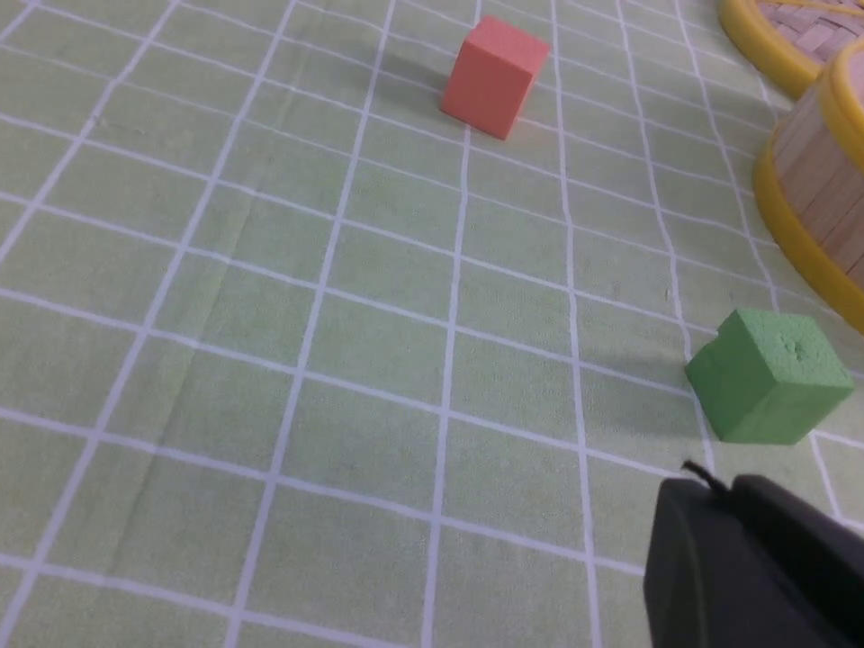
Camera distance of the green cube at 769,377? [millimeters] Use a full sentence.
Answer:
The distance from the camera to the green cube at 769,377 is 270 mm.
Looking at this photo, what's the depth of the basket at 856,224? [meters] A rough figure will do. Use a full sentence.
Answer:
The camera sees the basket at 856,224 at a depth of 0.36 m.
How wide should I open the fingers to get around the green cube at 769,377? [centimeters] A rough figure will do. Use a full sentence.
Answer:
The width of the green cube at 769,377 is 5 cm.
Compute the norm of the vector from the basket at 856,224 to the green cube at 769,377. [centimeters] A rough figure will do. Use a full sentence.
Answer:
The direct distance between the basket at 856,224 and the green cube at 769,377 works out to 13 cm.
